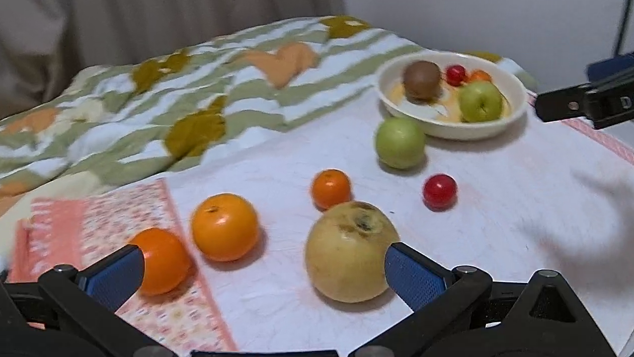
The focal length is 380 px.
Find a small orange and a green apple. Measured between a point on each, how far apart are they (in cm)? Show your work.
Small orange: at (226, 230), depth ≈ 29.2 cm
Green apple: at (399, 137), depth ≈ 34.1 cm
Difference across the image ≈ 17.6 cm
Depth difference = 34.1 − 29.2 = 4.9 cm
Distance = √(difference across the image² + depth difference²) = √(17.6² + 4.9²) = 18.3 cm
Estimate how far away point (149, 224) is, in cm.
36.4
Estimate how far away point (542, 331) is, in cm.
5.7
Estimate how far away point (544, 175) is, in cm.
31.0
